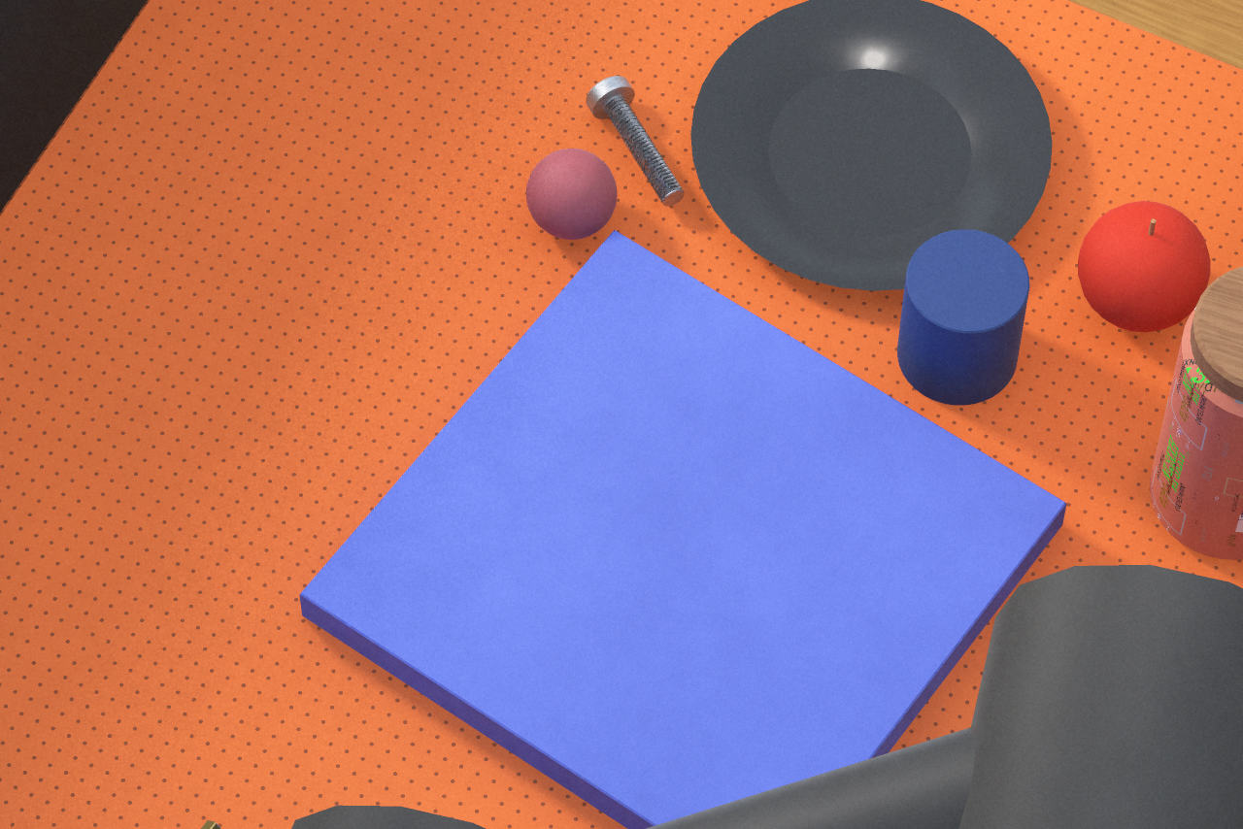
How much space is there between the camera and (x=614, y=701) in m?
1.85

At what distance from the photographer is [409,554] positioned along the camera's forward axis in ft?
6.18

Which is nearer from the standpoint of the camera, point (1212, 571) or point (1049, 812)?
point (1049, 812)

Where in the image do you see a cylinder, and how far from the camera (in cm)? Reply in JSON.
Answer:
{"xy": [962, 316], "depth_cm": 190.0}

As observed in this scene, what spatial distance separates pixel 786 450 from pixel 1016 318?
0.12 meters

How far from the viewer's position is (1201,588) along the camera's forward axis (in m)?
1.27

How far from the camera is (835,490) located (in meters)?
1.90

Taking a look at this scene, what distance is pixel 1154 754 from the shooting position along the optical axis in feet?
4.09

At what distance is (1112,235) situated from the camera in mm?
1938

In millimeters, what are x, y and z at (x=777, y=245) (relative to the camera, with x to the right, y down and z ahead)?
(73, -79, 1980)

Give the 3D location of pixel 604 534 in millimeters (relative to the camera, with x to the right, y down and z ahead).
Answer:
(-8, 54, 1890)

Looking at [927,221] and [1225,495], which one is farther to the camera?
[927,221]

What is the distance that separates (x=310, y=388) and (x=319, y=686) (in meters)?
0.15

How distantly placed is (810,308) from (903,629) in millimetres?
186

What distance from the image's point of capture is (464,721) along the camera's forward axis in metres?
1.86

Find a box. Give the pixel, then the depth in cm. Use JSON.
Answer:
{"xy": [681, 551], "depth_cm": 188.6}

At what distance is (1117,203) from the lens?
200.9 cm

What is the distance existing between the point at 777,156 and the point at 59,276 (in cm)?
34.5

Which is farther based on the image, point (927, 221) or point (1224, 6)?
point (1224, 6)
